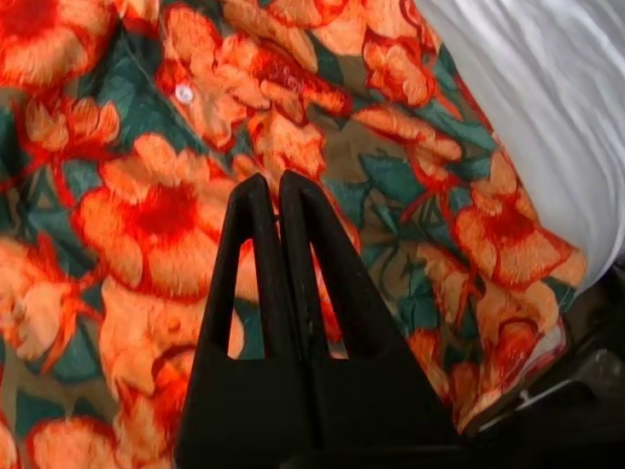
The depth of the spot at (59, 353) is 268 millimetres.
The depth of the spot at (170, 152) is 333 millimetres.
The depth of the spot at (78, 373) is 271 millimetres.
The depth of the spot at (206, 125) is 353 millimetres.
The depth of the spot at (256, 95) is 386 millimetres.
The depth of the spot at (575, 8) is 638 millimetres.
